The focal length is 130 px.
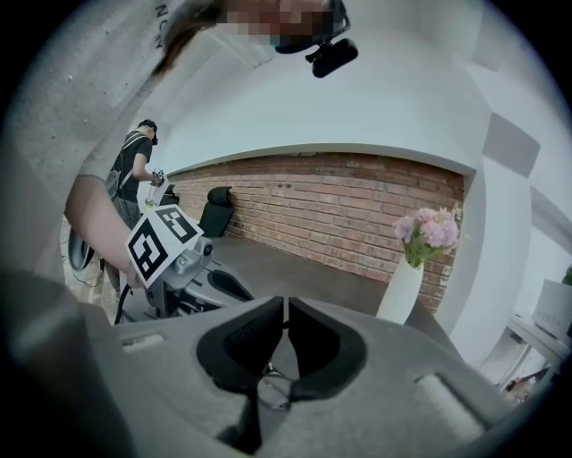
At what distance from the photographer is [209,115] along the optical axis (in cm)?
136.8

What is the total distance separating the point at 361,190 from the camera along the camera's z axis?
0.695 metres

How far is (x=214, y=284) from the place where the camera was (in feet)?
0.515

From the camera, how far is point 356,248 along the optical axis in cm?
69.8

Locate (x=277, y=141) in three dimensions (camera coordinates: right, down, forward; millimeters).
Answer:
(-68, -589, 816)

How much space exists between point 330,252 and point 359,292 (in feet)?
1.062

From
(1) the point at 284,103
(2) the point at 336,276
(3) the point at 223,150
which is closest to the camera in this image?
(2) the point at 336,276

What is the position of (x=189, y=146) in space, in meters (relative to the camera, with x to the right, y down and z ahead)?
(-1.424, -1.208, 1.527)

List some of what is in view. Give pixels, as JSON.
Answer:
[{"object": "glasses", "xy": [268, 375]}]

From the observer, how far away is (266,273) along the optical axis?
20.27 inches

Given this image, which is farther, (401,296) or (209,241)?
(401,296)

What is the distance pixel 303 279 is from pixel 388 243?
49.7 cm

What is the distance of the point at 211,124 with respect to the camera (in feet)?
4.265

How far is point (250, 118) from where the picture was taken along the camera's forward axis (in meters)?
0.963

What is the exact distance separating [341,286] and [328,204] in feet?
1.560

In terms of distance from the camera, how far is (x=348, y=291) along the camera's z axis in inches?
18.59

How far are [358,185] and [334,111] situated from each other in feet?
1.574

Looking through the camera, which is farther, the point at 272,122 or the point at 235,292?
the point at 272,122
